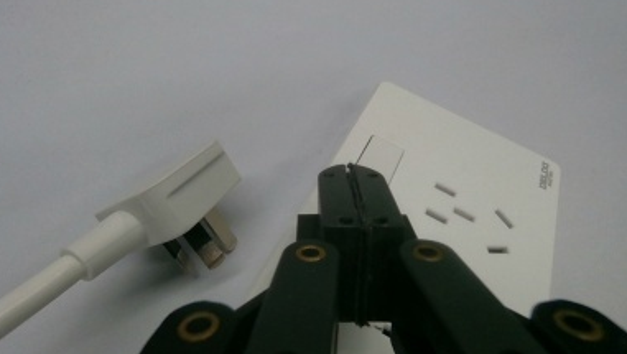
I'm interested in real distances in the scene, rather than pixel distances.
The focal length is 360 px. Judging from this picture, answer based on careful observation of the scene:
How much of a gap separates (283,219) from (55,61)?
5.18 inches

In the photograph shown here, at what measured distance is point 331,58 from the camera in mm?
199

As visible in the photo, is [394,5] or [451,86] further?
[394,5]

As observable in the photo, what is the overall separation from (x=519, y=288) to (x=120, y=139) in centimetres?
16.0

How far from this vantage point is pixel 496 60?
226 mm

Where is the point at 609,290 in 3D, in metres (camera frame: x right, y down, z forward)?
(0.124, 0.048, 0.150)

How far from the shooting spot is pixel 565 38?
0.256m

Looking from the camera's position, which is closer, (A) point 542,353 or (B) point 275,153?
(A) point 542,353

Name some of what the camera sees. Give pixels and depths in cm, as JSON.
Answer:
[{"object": "white three-pin plug", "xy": [176, 201], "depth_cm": 9.9}]

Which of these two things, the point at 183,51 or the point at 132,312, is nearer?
the point at 132,312

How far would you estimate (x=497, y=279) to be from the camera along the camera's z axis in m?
0.116

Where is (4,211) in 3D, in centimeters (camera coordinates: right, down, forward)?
(-10.9, 1.2, 12.4)

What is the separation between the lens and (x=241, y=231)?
0.136 meters

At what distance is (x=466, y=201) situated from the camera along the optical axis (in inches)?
5.13

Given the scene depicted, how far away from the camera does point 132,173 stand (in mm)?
141

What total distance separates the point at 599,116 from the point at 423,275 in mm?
220

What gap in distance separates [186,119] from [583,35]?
287 mm

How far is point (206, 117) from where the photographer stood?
0.162m
